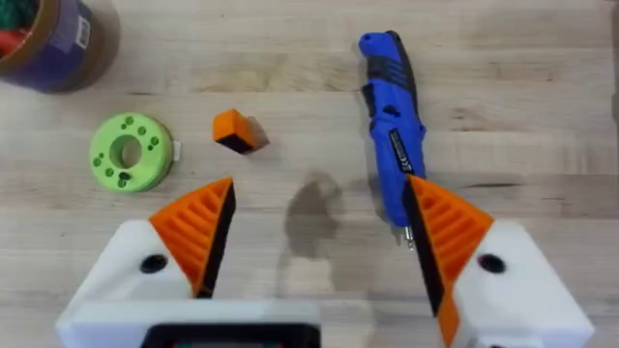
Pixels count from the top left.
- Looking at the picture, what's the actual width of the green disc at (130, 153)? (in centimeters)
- 9.3 cm wide.
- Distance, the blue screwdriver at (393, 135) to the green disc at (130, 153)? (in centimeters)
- Straight line: 29.4 cm.
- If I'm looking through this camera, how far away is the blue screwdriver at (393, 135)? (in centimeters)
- Its depth is about 34.7 cm.
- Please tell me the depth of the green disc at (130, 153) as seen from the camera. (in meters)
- Its depth is about 0.405 m.
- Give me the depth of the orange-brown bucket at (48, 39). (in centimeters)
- Roughly 34.2 cm from the viewpoint.
